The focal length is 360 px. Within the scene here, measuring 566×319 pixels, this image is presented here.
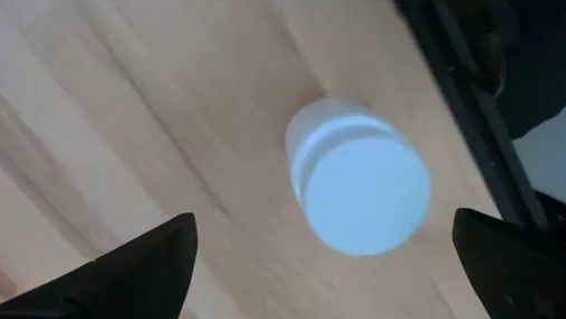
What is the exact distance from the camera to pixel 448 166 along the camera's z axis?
0.553 feet

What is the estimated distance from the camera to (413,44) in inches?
5.97

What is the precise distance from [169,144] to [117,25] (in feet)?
0.17

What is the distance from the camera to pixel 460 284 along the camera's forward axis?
0.19 meters

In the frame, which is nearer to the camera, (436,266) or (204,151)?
(204,151)

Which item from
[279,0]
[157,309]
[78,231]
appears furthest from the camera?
[78,231]

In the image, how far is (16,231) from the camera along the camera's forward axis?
6.60 inches

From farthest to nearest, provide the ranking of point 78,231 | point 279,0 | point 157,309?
point 78,231 → point 279,0 → point 157,309

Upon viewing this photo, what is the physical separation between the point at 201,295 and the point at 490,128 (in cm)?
15.9

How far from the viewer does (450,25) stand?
14.7 centimetres

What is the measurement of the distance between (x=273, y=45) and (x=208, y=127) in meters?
0.04

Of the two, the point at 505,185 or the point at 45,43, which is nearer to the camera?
the point at 45,43

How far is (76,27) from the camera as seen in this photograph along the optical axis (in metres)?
0.14

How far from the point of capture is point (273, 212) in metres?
0.17

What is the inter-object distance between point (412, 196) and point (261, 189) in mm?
86

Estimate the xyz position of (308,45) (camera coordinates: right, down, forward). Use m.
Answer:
(0.010, -0.047, 0.150)

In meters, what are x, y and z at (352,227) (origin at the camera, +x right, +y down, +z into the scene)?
(0.018, 0.018, 0.096)

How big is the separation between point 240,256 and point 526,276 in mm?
126

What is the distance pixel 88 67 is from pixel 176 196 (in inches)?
2.55

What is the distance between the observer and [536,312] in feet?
0.24

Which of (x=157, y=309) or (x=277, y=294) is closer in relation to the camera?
(x=157, y=309)

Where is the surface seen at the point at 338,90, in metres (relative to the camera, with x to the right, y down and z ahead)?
(0.024, -0.030, 0.156)

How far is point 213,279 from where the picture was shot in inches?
7.08
